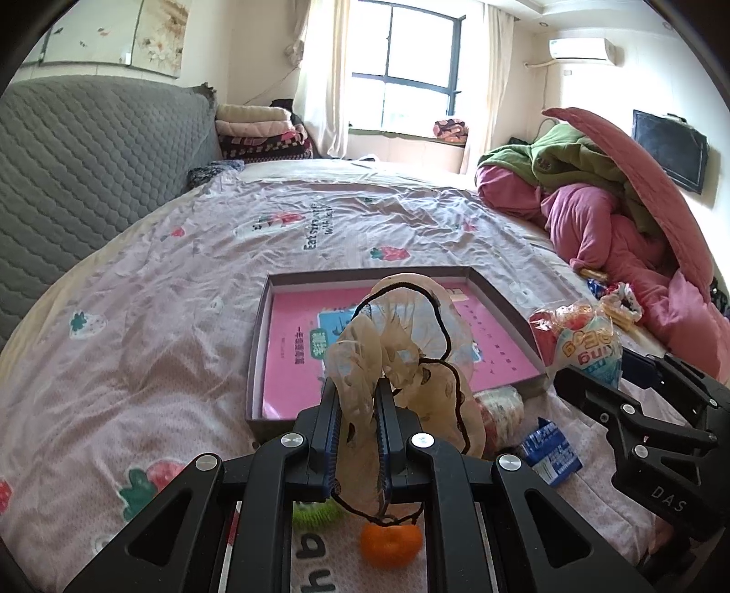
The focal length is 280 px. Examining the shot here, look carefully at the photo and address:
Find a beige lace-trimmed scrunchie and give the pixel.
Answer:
(406, 347)

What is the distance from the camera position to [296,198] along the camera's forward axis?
28.74 inches

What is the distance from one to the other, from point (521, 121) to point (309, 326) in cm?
351.1

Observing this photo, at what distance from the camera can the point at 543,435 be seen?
0.181 metres

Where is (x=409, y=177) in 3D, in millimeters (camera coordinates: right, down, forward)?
(229, -636, 1197)

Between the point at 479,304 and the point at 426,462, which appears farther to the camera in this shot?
the point at 479,304

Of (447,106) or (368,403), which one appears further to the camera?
(447,106)

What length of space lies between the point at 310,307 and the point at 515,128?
341.4 cm

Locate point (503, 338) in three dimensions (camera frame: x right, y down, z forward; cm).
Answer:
(17.7, 3.1, 31.6)

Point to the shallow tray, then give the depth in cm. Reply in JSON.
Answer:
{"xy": [274, 292], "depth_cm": 37.0}

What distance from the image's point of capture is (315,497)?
64mm

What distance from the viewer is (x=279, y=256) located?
0.462 meters

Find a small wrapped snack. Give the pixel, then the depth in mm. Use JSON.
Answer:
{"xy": [502, 404], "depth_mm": 184}

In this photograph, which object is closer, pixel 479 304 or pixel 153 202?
pixel 479 304

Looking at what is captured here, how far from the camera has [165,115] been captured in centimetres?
75.3

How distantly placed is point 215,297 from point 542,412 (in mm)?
412

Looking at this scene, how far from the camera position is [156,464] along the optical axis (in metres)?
0.157

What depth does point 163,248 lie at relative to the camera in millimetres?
457

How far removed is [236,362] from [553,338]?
27.8cm

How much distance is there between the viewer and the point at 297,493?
63mm
